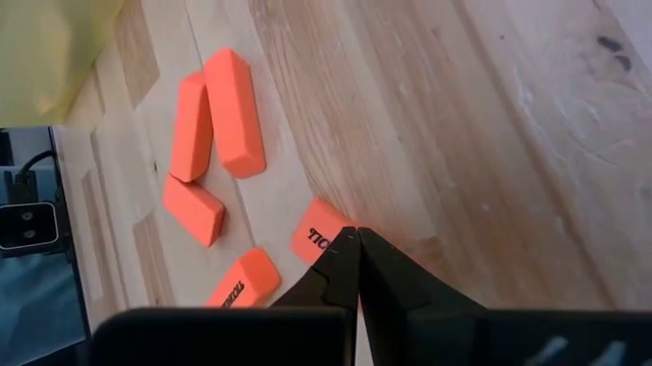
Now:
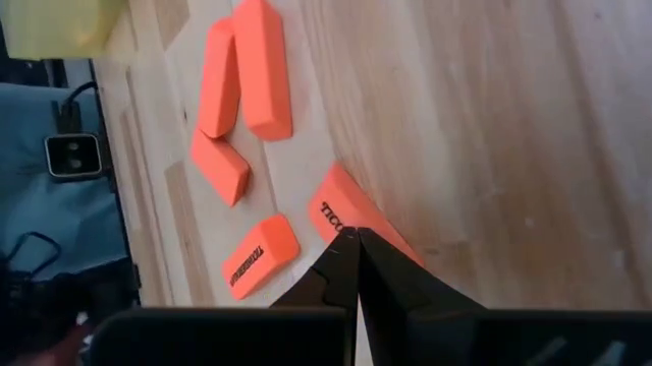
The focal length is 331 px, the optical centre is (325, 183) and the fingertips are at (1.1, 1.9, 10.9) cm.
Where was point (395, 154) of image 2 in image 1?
[364, 171]
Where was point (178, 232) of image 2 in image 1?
[148, 291]
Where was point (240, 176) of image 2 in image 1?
[216, 215]
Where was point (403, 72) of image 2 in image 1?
[361, 99]
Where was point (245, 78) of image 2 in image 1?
[217, 122]
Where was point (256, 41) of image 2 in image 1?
[227, 87]
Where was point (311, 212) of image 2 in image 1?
[292, 242]
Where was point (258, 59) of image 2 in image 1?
[229, 102]
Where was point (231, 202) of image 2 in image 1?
[208, 242]
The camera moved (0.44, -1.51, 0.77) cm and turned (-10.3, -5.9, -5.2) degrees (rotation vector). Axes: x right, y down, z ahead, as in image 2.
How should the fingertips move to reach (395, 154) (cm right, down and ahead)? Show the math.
Same point in image 1: (364, 171)
Lens distortion: small
Corrected for the turn = (364, 171) rotated by (10.3, 5.9, 5.2) degrees = (404, 115)
Parallax in y = 115 − 154 = -39 px
Pixels from centre = 115 − 183 = -68 px
Depth = (focal length × move down − pixels from centre × move ahead) / parallax = (331 × (-1.51) − (-68) × 0.77) / (-39) = (-499.81 − (-52.36)) / (-39) = -447.45 / (-39) = 11.5 cm
Right of the camera = (x − centre x) × depth / focal length = (395 − 325) × 11.5 / 331 = 2.4 cm
Down from the camera = (y − centre y) × depth / focal length = (154 − 183) × 11.5 / 331 = -1.0 cm
From the fingertips = (right, down, depth) − fingertips = (2.4, -1.0, 11.5) − (1.1, 1.9, 10.9) = (1.3, -2.9, 0.6) cm
Would closing now pinch that exact spot? no
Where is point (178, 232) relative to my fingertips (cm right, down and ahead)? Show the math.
Same point in image 1: (148, 291)
Lens distortion: small
Corrected for the turn = (148, 291) rotated by (10.3, 5.9, 5.2) degrees = (189, 211)
Parallax in y = 211 − 232 = -21 px
Pixels from centre = 211 − 183 = 28 px
Depth = (focal length × move down − pixels from centre × move ahead) / parallax = (331 × (-1.51) − 28 × 0.77) / (-21) = (-499.81 − 21.56) / (-21) = -521.37 / (-21) = 24.8 cm
Right of the camera = (x − centre x) × depth / focal length = (178 − 325) × 24.8 / 331 = -11.0 cm
Down from the camera = (y − centre y) × depth / focal length = (232 − 183) × 24.8 / 331 = 3.7 cm
From the fingertips = (right, down, depth) − fingertips = (-11.0, 3.7, 24.8) − (1.1, 1.9, 10.9) = (-12.1, 1.8, 13.9) cm
Would closing now pinch that exact spot? no
